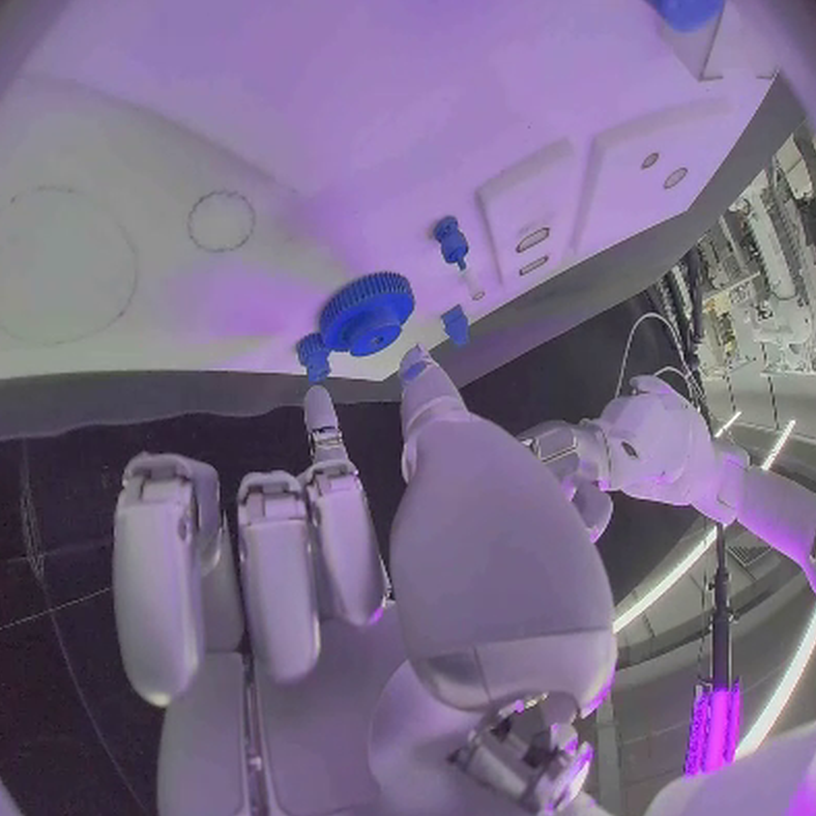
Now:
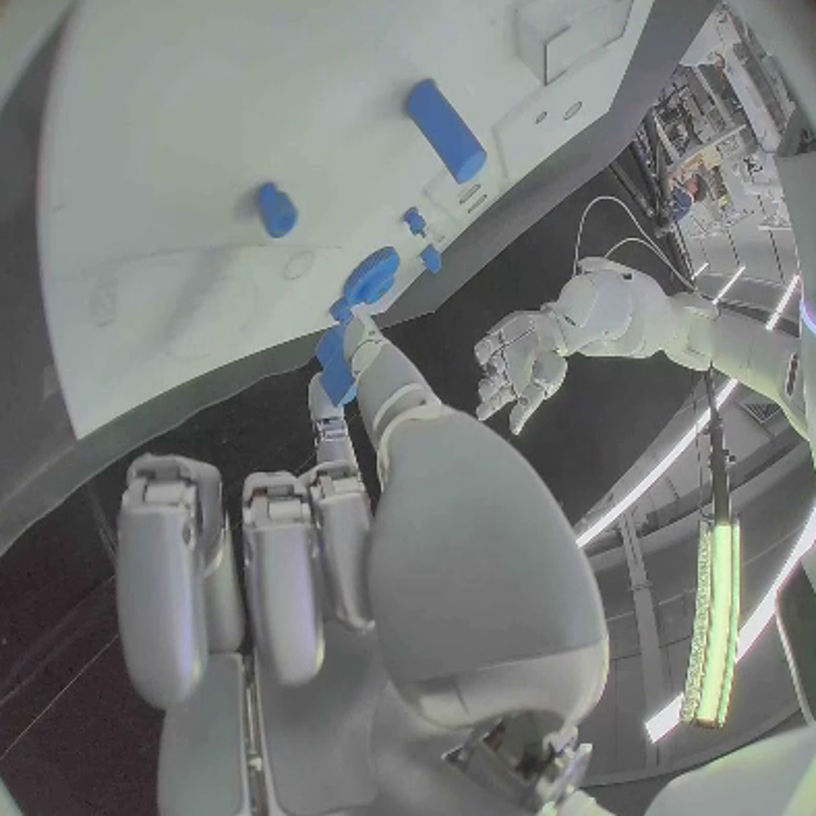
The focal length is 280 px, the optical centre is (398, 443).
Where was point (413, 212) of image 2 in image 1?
[451, 225]
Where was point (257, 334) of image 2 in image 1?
[164, 341]
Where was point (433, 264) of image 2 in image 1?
[459, 334]
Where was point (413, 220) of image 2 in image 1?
[448, 238]
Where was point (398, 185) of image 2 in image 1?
[440, 146]
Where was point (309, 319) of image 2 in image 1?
[264, 351]
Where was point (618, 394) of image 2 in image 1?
[614, 529]
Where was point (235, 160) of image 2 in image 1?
out of view
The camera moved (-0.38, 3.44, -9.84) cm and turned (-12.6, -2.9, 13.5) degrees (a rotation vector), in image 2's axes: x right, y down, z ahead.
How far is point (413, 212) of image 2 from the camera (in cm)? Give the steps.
Match in image 1: (451, 225)
Lens distortion: too large to triangulate
Depth by eye ≈ 19.6 cm
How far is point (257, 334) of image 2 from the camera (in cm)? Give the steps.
Match in image 1: (164, 341)
Lens distortion: too large to triangulate
Depth by eye ≈ 19.8 cm
